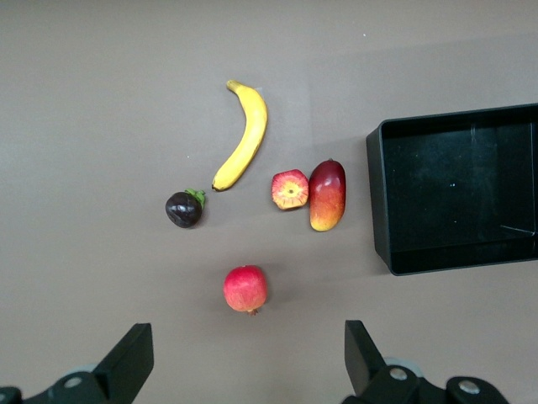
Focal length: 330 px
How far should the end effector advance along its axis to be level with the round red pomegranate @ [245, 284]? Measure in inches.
14.9
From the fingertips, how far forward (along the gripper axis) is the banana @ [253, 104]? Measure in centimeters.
39.8
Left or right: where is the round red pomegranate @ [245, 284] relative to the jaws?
left
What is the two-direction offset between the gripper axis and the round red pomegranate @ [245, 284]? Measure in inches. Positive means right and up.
-1.3, -4.1
